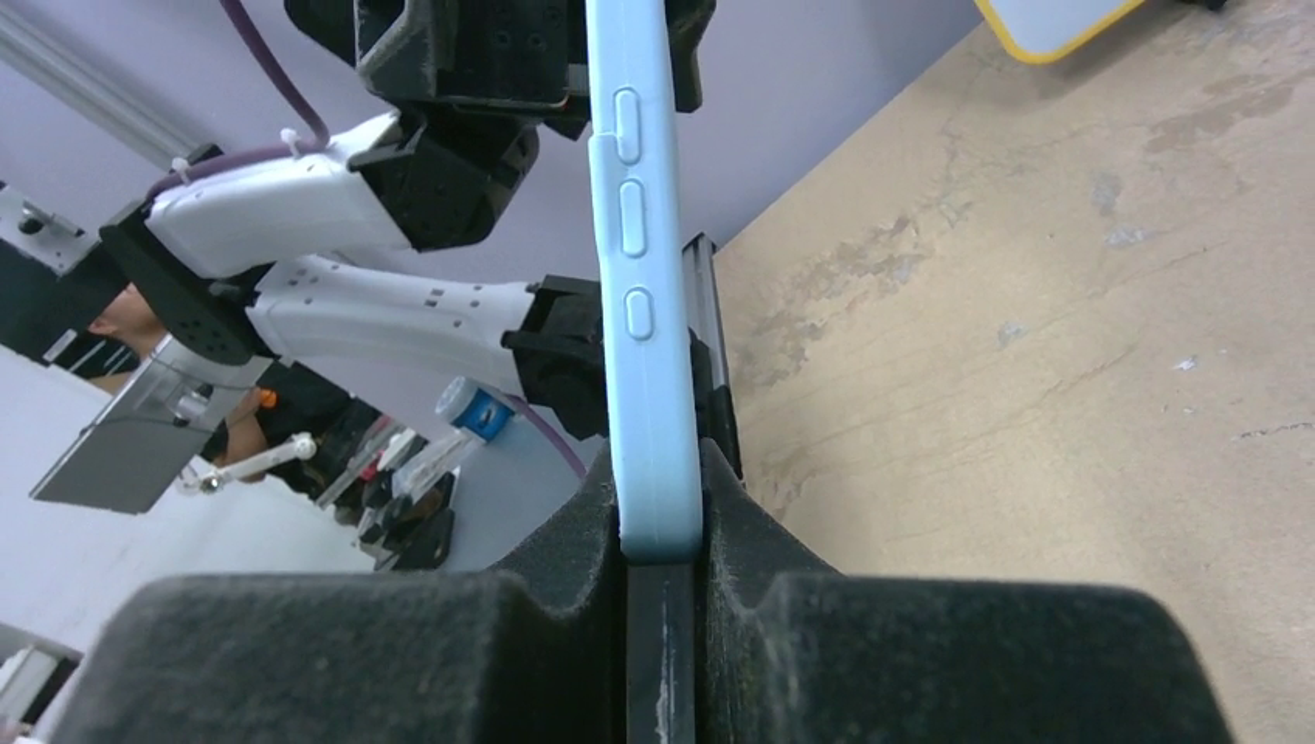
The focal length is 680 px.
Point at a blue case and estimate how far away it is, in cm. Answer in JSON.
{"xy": [631, 99], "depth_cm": 9.6}
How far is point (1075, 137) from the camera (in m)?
0.392
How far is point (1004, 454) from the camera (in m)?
0.307
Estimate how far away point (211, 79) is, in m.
0.629
